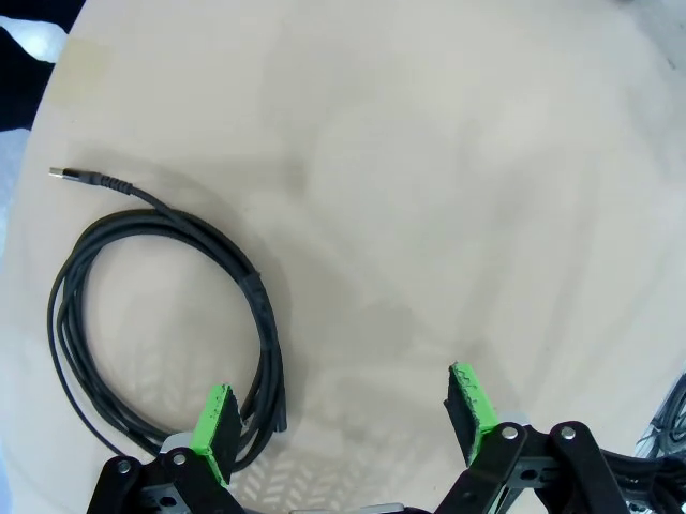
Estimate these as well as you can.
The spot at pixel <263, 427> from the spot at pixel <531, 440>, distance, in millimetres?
It's about 168 millimetres.
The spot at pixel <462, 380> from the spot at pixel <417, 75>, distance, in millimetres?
It's about 162 millimetres.
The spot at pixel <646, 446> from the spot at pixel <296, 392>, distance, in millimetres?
It's about 395 millimetres.
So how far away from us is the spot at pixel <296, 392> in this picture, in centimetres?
Estimated at 23.4 centimetres.
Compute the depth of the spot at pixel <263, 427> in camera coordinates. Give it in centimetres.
Its depth is about 21.8 centimetres.
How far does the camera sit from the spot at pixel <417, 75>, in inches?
Approximately 7.6 inches.
